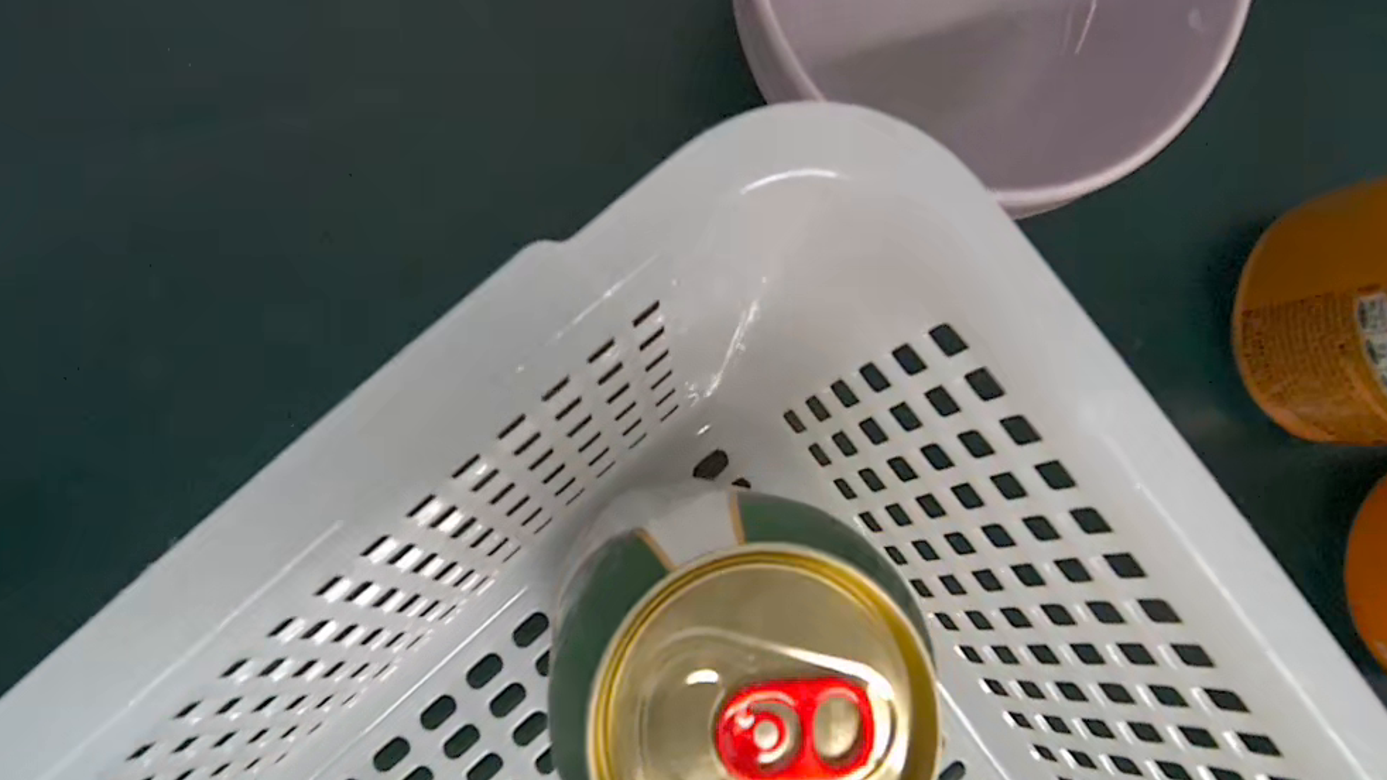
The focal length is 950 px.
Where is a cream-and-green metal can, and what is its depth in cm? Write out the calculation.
Location: (740, 670)
Edge pixels: (550, 705), (938, 705)
Size in pixels = 938 - 550 = 388 px
Actual size: about 6.0 cm
Depth = focal length * actual size / size in pixels = 950 * 6.0 / 388 = 14.7 cm
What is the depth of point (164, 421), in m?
0.247
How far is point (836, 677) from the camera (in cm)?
14.3
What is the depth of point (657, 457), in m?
0.247
